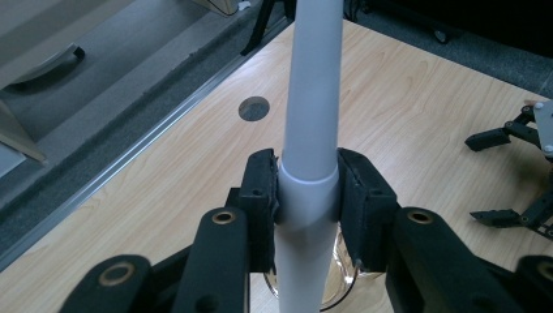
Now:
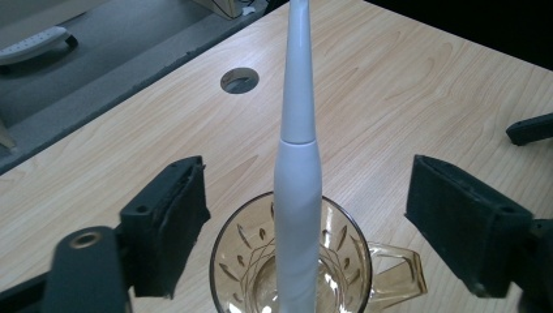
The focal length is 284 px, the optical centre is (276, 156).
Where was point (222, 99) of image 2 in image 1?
[242, 127]
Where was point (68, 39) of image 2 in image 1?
[76, 51]
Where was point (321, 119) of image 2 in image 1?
hidden
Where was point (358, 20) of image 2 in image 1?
[348, 43]
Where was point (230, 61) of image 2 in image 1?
[243, 91]
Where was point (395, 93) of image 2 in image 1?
[381, 111]
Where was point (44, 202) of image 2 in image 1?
[121, 222]
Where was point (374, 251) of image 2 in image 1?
hidden
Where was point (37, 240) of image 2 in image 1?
[122, 251]
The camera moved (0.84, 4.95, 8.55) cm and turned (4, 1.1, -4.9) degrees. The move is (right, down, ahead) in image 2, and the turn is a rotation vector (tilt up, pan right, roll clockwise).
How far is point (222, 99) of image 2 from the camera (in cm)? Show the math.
Match in image 1: (242, 127)
Lens distortion: small
Without the rotation = (242, 127) rotated by (-4, -1.1, 4.9) degrees = (238, 144)
Shift in y = 144 − 99 = 45 px
Pixels from centre = 144 − 156 = -12 px
Depth = (focal length × move down − pixels from centre × move ahead) / shift = (284 × 4.95 − (-12) × 8.55) / 45 = (1405.8 − (-102.6)) / 45 = 1508.4 / 45 = 33.5 cm
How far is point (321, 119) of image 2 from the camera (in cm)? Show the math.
Match in image 1: hidden, so can't triangulate
Depth ≈ 31.0 cm
